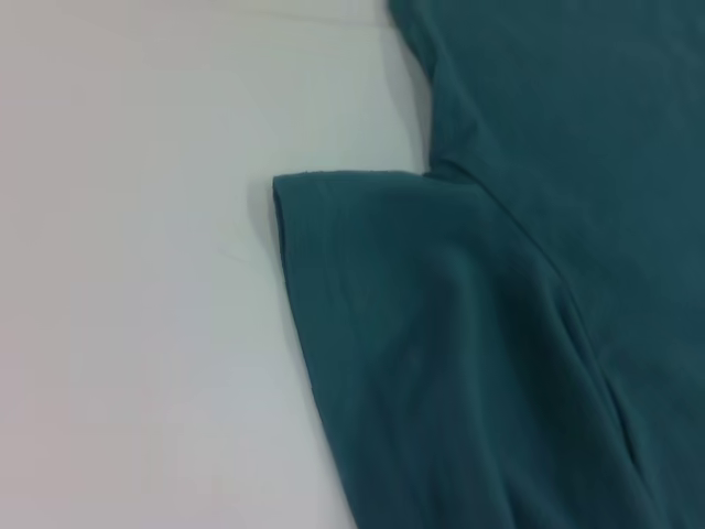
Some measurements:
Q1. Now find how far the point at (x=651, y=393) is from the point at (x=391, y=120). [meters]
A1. Around 0.157 m

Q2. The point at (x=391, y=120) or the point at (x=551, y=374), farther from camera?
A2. The point at (x=391, y=120)

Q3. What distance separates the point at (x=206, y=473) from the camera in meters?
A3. Around 0.203 m

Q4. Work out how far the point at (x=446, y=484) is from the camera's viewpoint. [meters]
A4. Around 0.217 m

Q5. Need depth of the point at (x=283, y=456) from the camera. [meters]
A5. Around 0.211 m

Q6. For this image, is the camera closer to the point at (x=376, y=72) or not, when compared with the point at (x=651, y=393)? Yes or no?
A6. No

